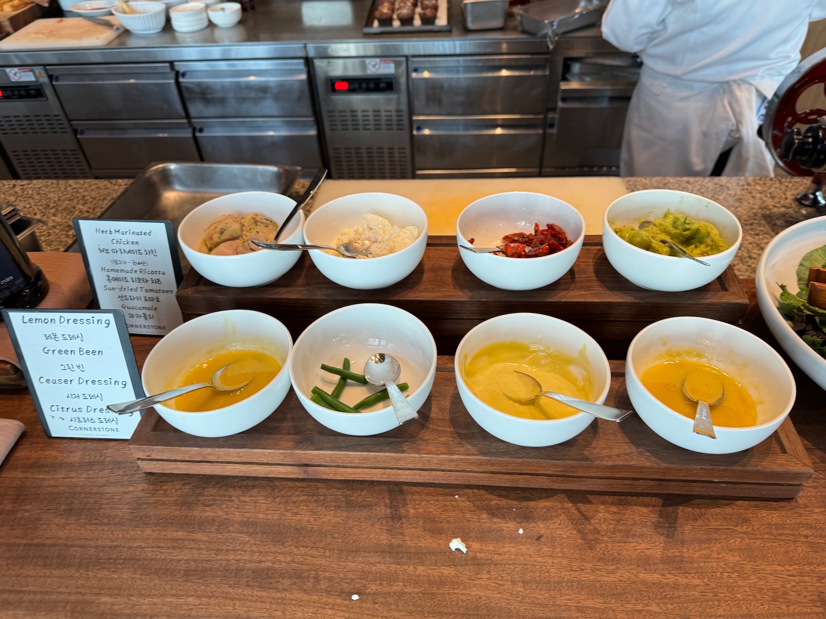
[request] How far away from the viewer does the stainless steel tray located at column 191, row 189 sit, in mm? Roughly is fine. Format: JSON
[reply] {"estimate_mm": 1046}
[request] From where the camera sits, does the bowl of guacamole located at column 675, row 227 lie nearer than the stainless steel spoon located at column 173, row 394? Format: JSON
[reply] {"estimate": false}
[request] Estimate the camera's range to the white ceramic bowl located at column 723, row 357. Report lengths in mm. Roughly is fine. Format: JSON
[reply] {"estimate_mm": 657}
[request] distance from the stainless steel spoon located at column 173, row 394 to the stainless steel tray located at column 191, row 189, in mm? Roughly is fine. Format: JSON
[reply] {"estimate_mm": 519}
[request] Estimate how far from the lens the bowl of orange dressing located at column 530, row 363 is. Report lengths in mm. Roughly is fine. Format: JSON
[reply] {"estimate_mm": 666}
